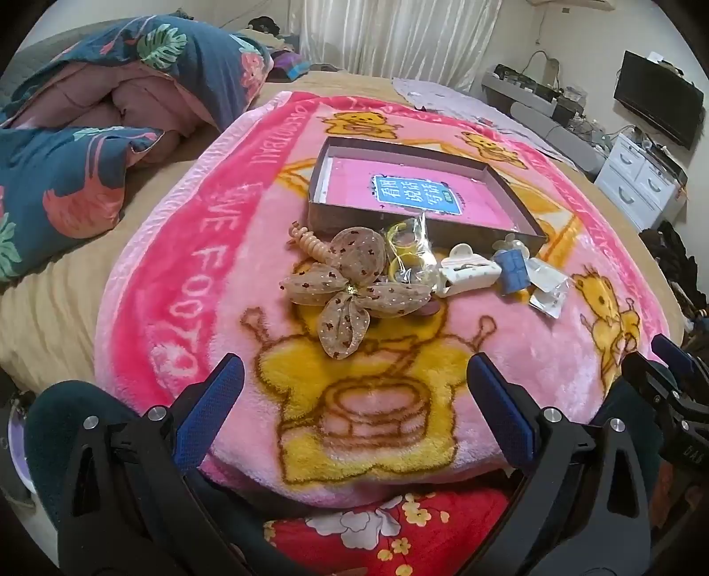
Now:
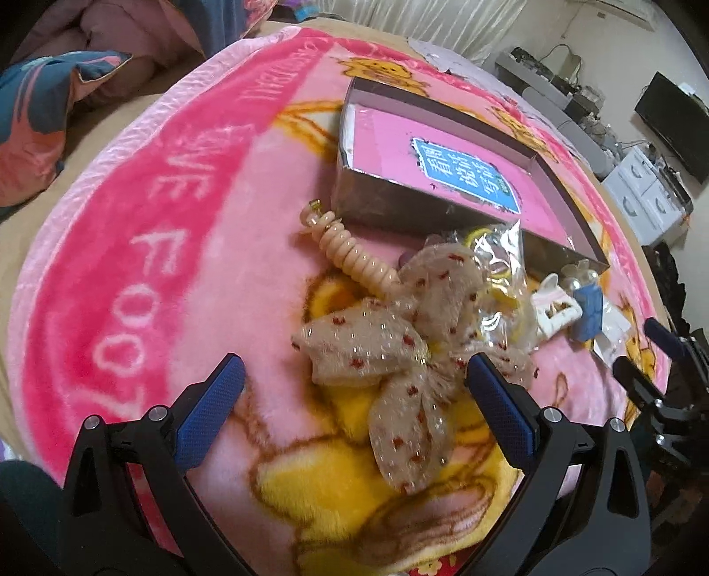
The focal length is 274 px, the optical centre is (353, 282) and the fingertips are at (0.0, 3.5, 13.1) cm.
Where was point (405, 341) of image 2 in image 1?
[330, 275]
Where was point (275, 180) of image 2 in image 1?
[277, 216]
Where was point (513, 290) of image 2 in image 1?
[418, 253]
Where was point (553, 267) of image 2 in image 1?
[485, 245]
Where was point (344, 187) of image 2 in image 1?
[312, 213]
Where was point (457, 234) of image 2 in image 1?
[384, 229]
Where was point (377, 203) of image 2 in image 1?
[334, 220]
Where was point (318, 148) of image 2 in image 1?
[304, 194]
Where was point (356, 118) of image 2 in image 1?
[332, 168]
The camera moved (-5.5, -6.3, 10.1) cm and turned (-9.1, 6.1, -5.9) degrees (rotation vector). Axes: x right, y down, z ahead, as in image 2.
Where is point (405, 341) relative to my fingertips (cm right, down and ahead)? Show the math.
Same point in image 1: (330, 275)
Lens distortion: small
Without the rotation = (330, 275) rotated by (9.1, -6.1, 5.9) degrees = (303, 227)
Parallax in y = 227 − 341 = -114 px
Pixels from centre = 227 − 282 = -55 px
Depth = (focal length × move down − pixels from centre × move ahead) / parallax = (274 × (-6.3) − (-55) × 10.1) / (-114) = (-1726.2 − (-555.5)) / (-114) = -1170.7 / (-114) = 10.3 cm
Right of the camera = (x − centre x) × depth / focal length = (405 − 353) × 10.3 / 274 = 2.0 cm
Down from the camera = (y − centre y) × depth / focal length = (341 − 282) × 10.3 / 274 = 2.2 cm
Offset = (right, down, depth) − fingertips = (2.0, 2.2, 10.3) − (0.0, 3.5, 13.1) = (2.0, -1.3, -2.8) cm
Between the fingers? no
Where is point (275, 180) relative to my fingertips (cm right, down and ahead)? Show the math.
Same point in image 1: (277, 216)
Lens distortion: small
Without the rotation = (277, 216) rotated by (9.1, -6.1, 5.9) degrees = (249, 154)
Parallax in x = 249 − 275 = -26 px
Pixels from centre = 249 − 353 = -104 px
Depth = (focal length × move right − pixels from centre × move ahead) / parallax = (274 × (-5.5) − (-104) × 10.1) / (-26) = (-1507 − (-1050.4)) / (-26) = -456.6 / (-26) = 17.6 cm
Right of the camera ≈ -5.5 cm
Down from the camera ≈ -7.1 cm
Offset = (right, down, depth) − fingertips = (-5.5, -7.1, 17.6) − (0.0, 3.5, 13.1) = (-5.5, -10.6, 4.5) cm
Between the fingers? no
